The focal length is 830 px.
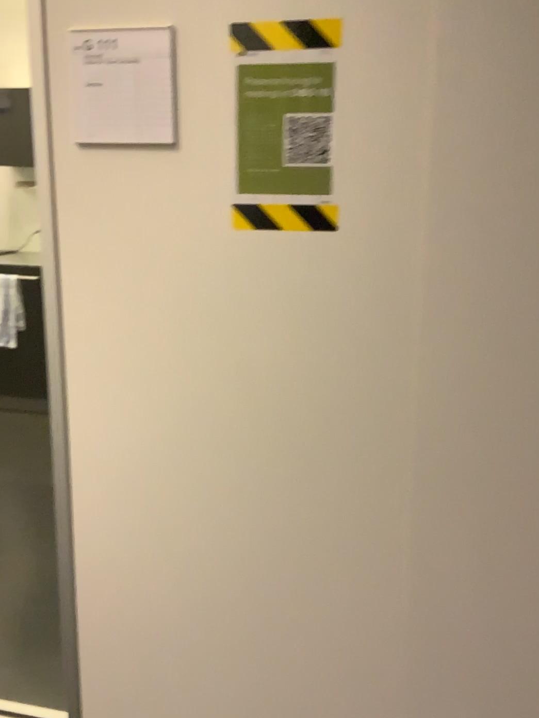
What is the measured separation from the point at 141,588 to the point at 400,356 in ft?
2.60

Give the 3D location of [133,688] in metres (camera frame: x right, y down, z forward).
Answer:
(-0.31, 0.76, 1.92)

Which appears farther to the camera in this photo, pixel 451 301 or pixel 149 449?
pixel 149 449

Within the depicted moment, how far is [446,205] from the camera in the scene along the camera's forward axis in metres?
1.48

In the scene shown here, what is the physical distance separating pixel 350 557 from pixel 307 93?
0.91m

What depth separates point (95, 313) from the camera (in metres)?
1.73

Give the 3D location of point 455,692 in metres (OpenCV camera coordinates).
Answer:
(0.38, 0.68, 1.69)

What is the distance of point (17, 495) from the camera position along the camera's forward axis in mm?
3687

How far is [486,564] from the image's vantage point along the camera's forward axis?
161 cm

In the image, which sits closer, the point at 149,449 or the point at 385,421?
the point at 385,421

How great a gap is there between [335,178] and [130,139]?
0.41 meters

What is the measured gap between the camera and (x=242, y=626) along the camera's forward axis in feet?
5.91

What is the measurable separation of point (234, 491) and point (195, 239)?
526 millimetres

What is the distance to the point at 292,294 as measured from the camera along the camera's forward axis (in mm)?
1602

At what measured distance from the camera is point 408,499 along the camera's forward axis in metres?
1.63

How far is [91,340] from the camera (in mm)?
1742

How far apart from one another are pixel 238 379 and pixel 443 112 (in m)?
0.64

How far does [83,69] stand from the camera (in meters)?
1.62

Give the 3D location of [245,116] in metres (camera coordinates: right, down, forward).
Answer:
(-0.04, -0.45, 1.55)

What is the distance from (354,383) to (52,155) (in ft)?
2.51
